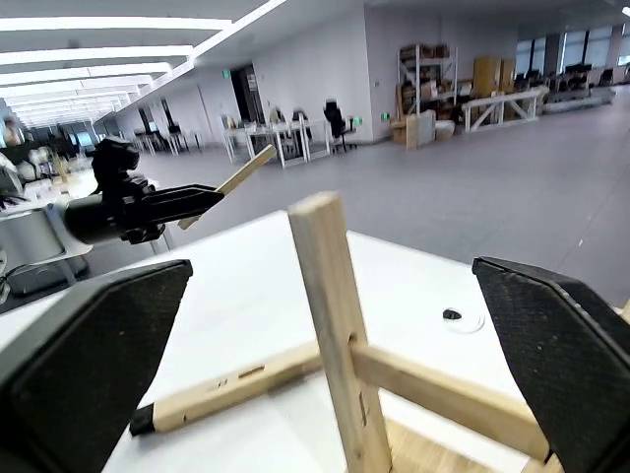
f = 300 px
Depth comparison between pixel (344, 431) and pixel (522, 355): which is farther?
Answer: Pixel (344, 431) is deeper.
Compared with pixel (553, 358), is pixel (414, 376) closer to the camera? Return a boolean.
Answer: false
Which sits further from the lens, pixel (74, 201) or pixel (318, 312)?
Answer: Pixel (74, 201) is deeper.
Report the point-to-point distance between pixel (36, 218) and pixel (522, 355). No need to be exact.
Answer: Looks like 41 cm.
